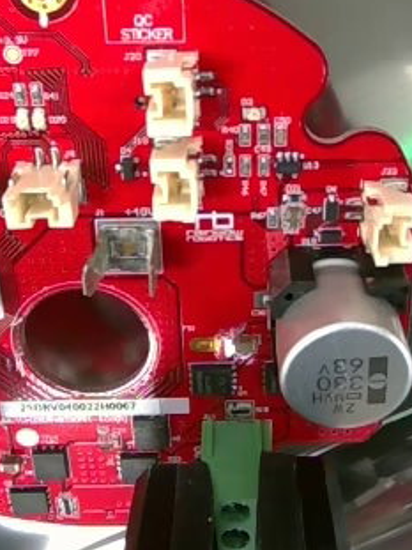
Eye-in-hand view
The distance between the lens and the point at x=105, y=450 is 5 inches.
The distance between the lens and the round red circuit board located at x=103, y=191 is 4 inches.
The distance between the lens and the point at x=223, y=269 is 4 inches.
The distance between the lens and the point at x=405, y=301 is 4 inches.
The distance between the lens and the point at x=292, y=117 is 4 inches.
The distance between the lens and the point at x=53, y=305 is 4 inches.
